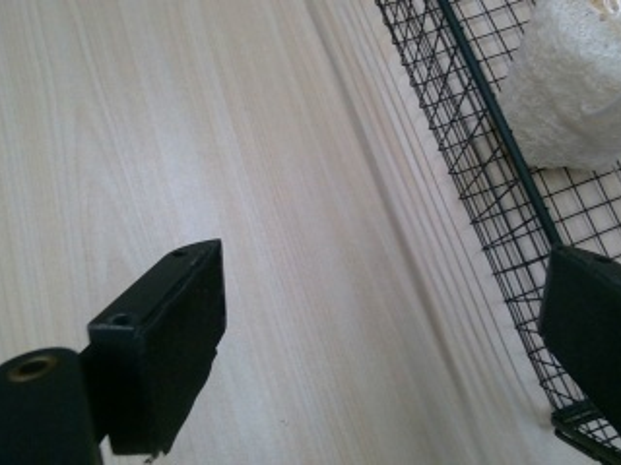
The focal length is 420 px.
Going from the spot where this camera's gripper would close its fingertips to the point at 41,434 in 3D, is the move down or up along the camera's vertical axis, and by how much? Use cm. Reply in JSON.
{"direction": "down", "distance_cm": 1.7}

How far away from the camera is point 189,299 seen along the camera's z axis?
80mm

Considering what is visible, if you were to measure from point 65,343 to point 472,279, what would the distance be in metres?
0.200

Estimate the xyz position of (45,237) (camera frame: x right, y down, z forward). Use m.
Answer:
(-0.136, 0.003, 0.227)

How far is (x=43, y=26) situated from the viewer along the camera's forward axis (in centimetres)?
25.5

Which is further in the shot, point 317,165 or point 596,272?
point 317,165

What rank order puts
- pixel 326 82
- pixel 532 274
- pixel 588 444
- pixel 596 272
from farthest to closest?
pixel 326 82
pixel 532 274
pixel 588 444
pixel 596 272

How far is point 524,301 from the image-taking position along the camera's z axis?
0.623 feet

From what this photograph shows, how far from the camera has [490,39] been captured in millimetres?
218

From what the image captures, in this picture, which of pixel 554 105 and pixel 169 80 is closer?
pixel 554 105

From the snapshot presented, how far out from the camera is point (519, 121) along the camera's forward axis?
0.174 m

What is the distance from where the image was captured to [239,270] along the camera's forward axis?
0.211m

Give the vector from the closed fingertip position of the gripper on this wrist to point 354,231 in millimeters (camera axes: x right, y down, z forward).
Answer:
(5, -7, 96)

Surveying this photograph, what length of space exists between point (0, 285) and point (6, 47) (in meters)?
0.138

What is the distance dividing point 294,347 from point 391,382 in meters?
0.048

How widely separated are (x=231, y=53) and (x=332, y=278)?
0.136 metres

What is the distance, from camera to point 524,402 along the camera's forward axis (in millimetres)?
183

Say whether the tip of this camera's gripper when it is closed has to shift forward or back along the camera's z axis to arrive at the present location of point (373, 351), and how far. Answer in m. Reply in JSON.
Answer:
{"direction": "forward", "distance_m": 0.084}

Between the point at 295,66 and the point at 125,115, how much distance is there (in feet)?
0.316

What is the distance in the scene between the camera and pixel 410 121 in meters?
0.215

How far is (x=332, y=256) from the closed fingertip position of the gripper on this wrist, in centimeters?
9.5

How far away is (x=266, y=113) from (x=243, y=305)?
0.101 m

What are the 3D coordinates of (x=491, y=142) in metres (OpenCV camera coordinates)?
(0.092, -0.046, 0.207)

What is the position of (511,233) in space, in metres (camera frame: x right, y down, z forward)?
(0.095, 0.000, 0.193)

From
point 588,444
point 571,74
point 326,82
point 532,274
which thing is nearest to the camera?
point 571,74

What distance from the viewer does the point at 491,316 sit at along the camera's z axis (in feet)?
0.628

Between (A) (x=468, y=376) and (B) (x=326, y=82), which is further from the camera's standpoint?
(B) (x=326, y=82)
